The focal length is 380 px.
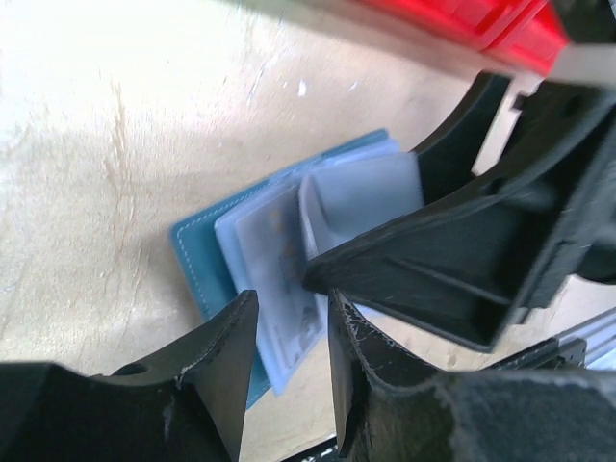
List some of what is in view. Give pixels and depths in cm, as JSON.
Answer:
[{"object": "card holder", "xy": [198, 265], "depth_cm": 17.6}, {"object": "counter", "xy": [96, 144], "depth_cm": 15.4}]

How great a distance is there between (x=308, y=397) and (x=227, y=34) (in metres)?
0.218

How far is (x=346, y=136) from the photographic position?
0.754 ft

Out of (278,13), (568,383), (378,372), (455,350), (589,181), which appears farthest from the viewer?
(455,350)

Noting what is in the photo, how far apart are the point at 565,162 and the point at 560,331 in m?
0.462

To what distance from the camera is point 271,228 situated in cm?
17.4

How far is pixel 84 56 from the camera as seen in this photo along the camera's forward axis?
14.7cm

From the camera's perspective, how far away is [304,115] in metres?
0.210

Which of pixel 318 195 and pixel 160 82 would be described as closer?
pixel 160 82

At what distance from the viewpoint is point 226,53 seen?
179mm

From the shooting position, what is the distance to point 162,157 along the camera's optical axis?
17.0 centimetres

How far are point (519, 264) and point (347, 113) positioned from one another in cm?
13.6

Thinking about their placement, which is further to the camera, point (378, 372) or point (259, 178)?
point (259, 178)

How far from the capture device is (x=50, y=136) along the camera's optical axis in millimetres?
145

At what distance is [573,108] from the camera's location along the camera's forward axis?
118 millimetres

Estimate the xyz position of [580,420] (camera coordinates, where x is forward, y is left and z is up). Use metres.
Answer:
(0.030, -0.022, -0.015)

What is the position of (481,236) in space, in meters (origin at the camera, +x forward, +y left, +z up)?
(0.139, -0.063, -0.001)

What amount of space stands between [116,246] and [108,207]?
0.018 meters
